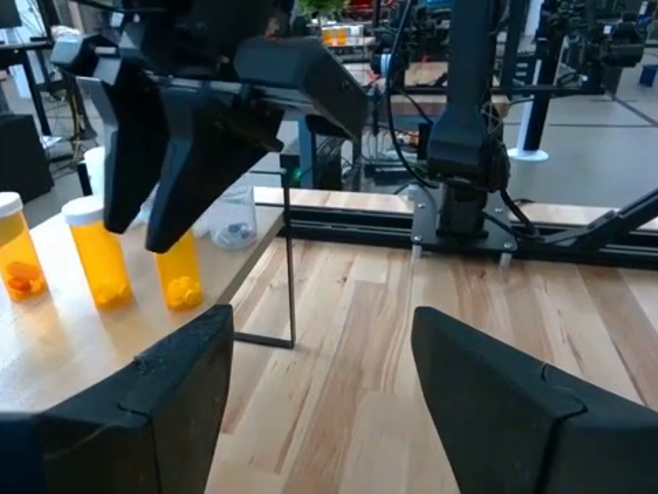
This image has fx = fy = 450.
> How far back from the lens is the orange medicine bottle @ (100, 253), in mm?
240 millimetres
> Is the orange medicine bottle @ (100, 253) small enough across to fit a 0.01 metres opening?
no
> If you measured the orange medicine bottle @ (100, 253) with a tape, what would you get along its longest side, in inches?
2.5 inches
